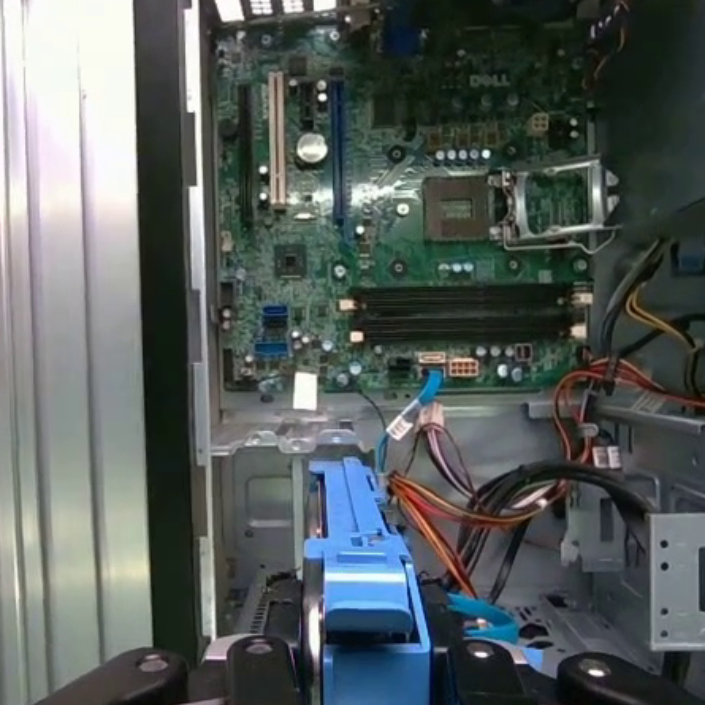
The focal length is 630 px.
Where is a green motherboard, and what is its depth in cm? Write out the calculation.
Pixel: (358, 149)
Edge pixels: (402, 55), (403, 386)
Apparent size = √((403 − 402)² + (386 − 55)²) = 331 px
True size ≈ 21.8 cm
Distance = focal length × true size ÷ apparent size = 630 × 21.8 ÷ 331 = 41.5 cm
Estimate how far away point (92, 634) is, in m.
0.45
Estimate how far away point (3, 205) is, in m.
0.44
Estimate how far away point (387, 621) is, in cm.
11.9
